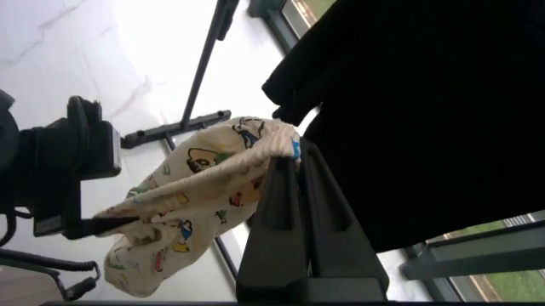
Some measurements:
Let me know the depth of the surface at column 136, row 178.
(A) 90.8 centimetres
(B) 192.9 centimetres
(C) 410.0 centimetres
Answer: A
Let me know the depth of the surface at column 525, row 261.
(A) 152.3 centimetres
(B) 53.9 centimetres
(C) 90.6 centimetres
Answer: C
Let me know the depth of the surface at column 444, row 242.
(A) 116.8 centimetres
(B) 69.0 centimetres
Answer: A
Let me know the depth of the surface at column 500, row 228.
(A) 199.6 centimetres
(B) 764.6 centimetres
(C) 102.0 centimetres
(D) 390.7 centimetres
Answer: C
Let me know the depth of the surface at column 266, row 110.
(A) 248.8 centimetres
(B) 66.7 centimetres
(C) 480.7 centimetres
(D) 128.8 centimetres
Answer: D
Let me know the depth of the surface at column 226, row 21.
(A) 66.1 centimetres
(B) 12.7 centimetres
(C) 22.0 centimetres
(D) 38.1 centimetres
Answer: A
